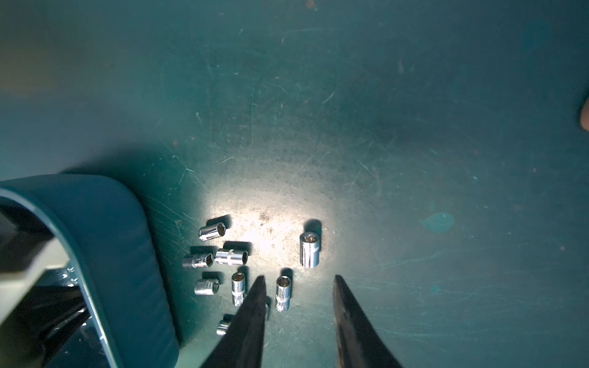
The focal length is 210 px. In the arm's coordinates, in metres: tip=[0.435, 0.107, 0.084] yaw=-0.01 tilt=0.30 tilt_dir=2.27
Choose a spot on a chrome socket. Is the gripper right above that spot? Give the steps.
Chrome socket: pixel (309, 239)
Spot straight below the gripper: (312, 222)
Error right in the picture ≈ -0.001 m
Error up in the picture ≈ -0.011 m
Picture right, in the arm's axes = (cos(yaw), sin(yaw)) = (cos(-0.01), sin(-0.01)) = (1.000, -0.010)
Picture up, in the arm's axes = (-sin(yaw), cos(yaw)) = (0.010, 1.000)
Move = error right × picture right + error up × picture up = -0.001 × (1.000, -0.010) + (-0.011) × (0.010, 1.000) = (-0.001, -0.011) m
Target = tip + move = (0.435, 0.107) + (-0.001, -0.011) = (0.434, 0.096) m
Length of the move = √((-0.001)² + (-0.011)²) = 0.011 m
Lined up (within 0.02 m)? 0.011 < 0.02, so yes
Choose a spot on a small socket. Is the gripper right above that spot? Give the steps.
Small socket: pixel (211, 231)
Spot straight below the gripper: (312, 222)
Error right in the picture ≈ -0.085 m
Error up in the picture ≈ -0.013 m
Picture right, in the arm's axes = (cos(yaw), sin(yaw)) = (cos(-0.01), sin(-0.01)) = (1.000, -0.010)
Picture up, in the arm's axes = (-sin(yaw), cos(yaw)) = (0.010, 1.000)
Move = error right × picture right + error up × picture up = -0.085 × (1.000, -0.010) + (-0.013) × (0.010, 1.000) = (-0.085, -0.012) m
Target = tip + move = (0.435, 0.107) + (-0.085, -0.012) = (0.350, 0.095) m
Length of the move = √((-0.085)² + (-0.012)²) = 0.086 m
Lined up (within 0.02 m)? 0.086 ≥ 0.02, so no
